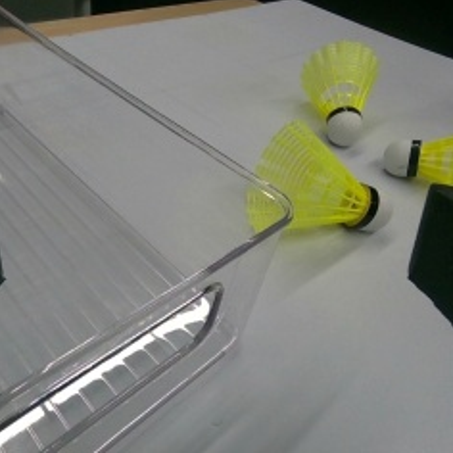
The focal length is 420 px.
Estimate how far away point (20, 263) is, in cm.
20.3
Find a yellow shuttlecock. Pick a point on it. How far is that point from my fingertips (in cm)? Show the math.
Where the fingertips would meet: at (203, 205), depth ≈ 10.8 cm
Yellow shuttlecock: at (340, 68), depth ≈ 33.5 cm
Ahead = object depth - fingertip depth = 33.5 - 10.8 = 22.7 cm
Right of the fingertips ≈ 12.1 cm
Down from the fingertips ≈ -12.1 cm
Straight-line distance = √(ahead² + right² + down²) = √(22.7² + 12.1² + (-12.1)²) = 28.4 cm
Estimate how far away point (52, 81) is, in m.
0.23
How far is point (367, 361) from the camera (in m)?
0.19
